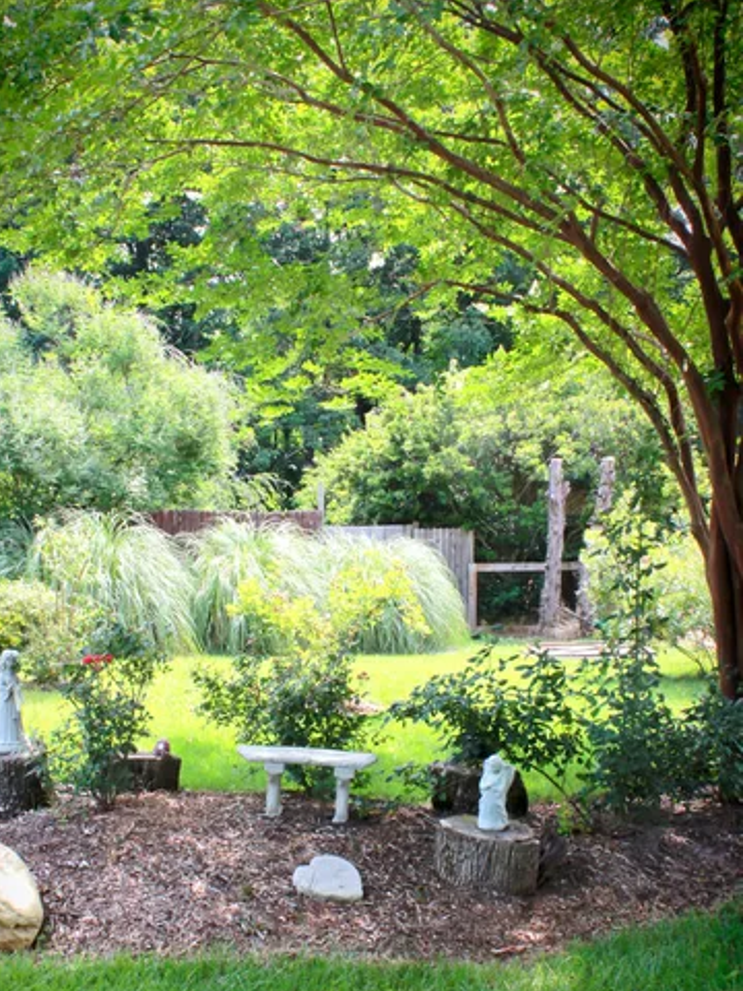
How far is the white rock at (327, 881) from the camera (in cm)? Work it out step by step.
Edge pixels: (292, 877), (363, 886)
Physical size ≈ 26.8 cm
Size in pixels = √((363 − 292)² + (886 − 877)²) = 72 px
Focal length ≈ 940 px
Distance from the camera = focal length × physical size / size in pixels = 940 × 26.8 / 72 = 349.9 cm
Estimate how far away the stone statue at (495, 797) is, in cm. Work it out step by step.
Edge pixels: (499, 753), (490, 832)
Physical size ≈ 31.1 cm
Size in pixels = √((499 − 490)² + (832 − 753)²) = 80 px
Distance from the camera = focal length × physical size / size in pixels = 940 × 31.1 / 80 = 365.4 cm
